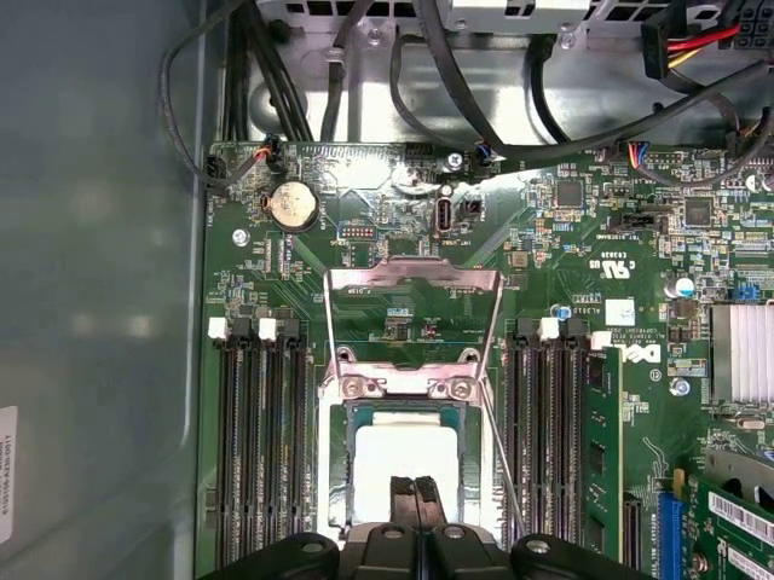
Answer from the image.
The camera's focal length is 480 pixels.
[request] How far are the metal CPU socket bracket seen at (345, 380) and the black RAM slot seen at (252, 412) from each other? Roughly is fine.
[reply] approximately 4 cm
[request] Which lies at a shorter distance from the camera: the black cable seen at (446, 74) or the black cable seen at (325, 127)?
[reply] the black cable seen at (446, 74)
